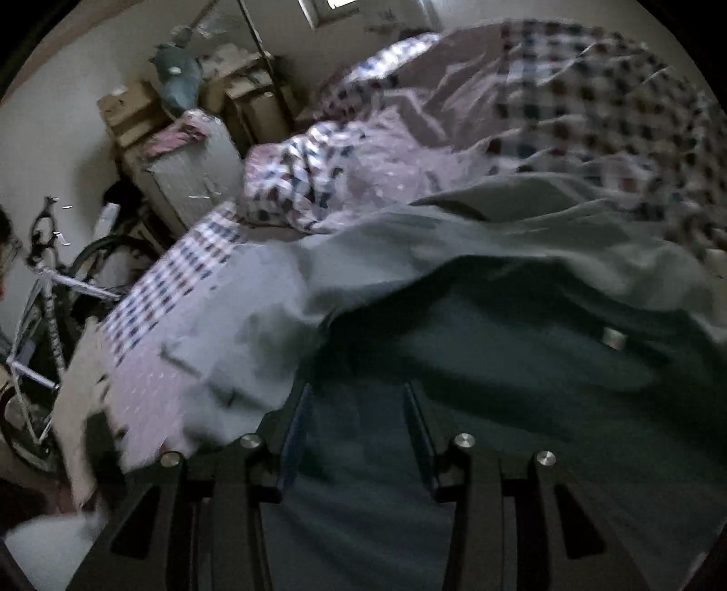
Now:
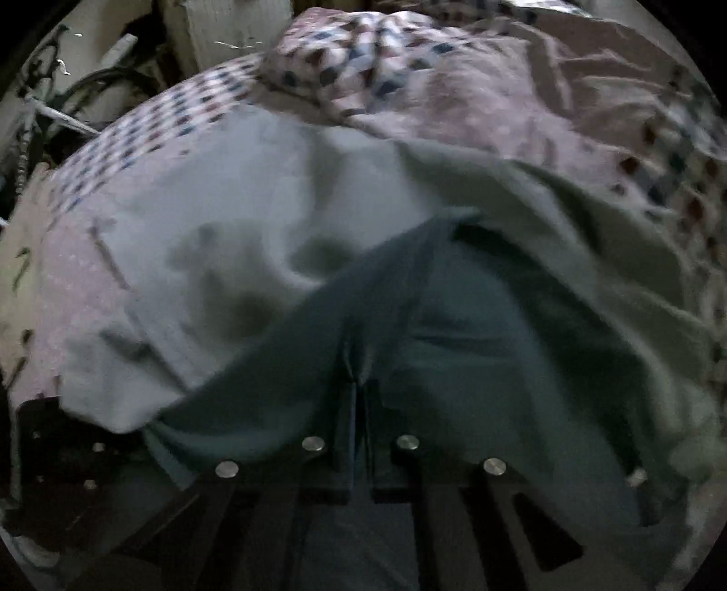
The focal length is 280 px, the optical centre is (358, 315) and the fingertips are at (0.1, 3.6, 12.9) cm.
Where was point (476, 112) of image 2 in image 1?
[380, 186]
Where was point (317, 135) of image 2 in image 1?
[296, 247]
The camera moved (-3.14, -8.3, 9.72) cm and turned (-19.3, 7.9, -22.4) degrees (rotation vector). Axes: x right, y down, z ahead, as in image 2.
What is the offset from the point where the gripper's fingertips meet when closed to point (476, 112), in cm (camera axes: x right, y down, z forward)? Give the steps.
In image 1: (380, 186)
Lens distortion: too large to triangulate
Depth by eye ≈ 17.6 cm
Right of the camera ≈ 10.1 cm
Down from the camera ≈ -17.3 cm
From the fingertips = (right, down, depth) − fingertips = (10.1, -17.3, 17.6) − (0.1, 3.6, 12.9) = (10.0, -20.9, 4.7) cm
Between the fingers? no
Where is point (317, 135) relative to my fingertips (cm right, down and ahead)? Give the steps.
In image 1: (296, 247)
Lens distortion: too large to triangulate
Depth by eye ≈ 22.1 cm
Right of the camera ≈ -3.8 cm
Down from the camera ≈ -16.8 cm
From the fingertips = (right, down, depth) − fingertips = (-3.8, -16.8, 22.1) − (0.1, 3.6, 12.9) = (-3.9, -20.4, 9.2) cm
Between the fingers? no
